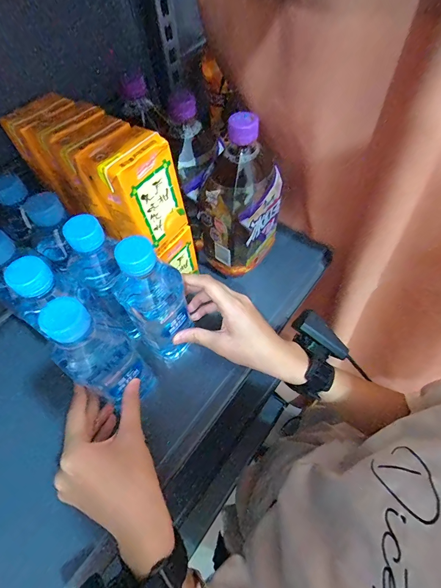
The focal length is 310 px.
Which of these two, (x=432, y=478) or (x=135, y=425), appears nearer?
(x=432, y=478)

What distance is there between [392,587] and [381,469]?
2.83 inches

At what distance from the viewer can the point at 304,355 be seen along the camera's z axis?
35.1 cm

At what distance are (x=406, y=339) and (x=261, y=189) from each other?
1.401 ft

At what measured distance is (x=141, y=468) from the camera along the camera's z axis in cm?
26.7

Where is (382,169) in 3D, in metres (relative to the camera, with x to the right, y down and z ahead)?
(0.204, -0.156, 0.388)

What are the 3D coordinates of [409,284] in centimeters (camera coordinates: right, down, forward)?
(30.4, -1.6, 49.9)

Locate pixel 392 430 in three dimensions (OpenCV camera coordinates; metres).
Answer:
(0.157, 0.125, 0.282)

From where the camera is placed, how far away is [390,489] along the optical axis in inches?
8.89

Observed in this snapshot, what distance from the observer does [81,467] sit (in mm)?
247

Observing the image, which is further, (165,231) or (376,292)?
(376,292)

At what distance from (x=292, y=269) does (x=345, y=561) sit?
0.353 metres

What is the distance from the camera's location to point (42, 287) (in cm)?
26.4

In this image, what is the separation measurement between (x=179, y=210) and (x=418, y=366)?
0.545m

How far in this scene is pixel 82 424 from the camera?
271 mm

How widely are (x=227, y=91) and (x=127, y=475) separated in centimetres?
51.2

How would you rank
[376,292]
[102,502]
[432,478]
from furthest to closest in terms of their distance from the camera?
1. [376,292]
2. [102,502]
3. [432,478]

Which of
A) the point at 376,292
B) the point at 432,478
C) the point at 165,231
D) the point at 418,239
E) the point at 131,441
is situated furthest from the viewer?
the point at 376,292

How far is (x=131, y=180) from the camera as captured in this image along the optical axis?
0.874ft

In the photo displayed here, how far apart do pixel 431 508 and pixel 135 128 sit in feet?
1.205

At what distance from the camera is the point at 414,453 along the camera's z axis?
0.763 ft

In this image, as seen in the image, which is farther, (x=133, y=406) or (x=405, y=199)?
(x=405, y=199)

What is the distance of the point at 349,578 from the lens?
0.675 feet
